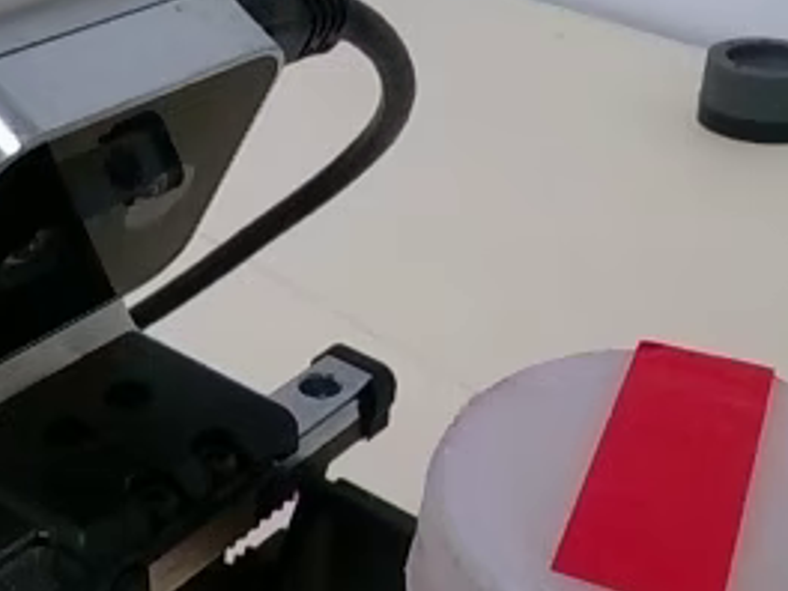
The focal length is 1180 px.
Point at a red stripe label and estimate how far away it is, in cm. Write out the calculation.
Location: (652, 535)
Endpoints: (599, 450), (744, 497)
Size in pixels = √((744 − 599)² + (497 − 450)²) = 152 px
True size ≈ 1.2 cm
Depth = focal length × true size / size in pixels = 1180 × 1.2 / 152 = 9.3 cm
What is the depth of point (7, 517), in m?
0.14
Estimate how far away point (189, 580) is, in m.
0.16
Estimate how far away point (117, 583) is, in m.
0.14
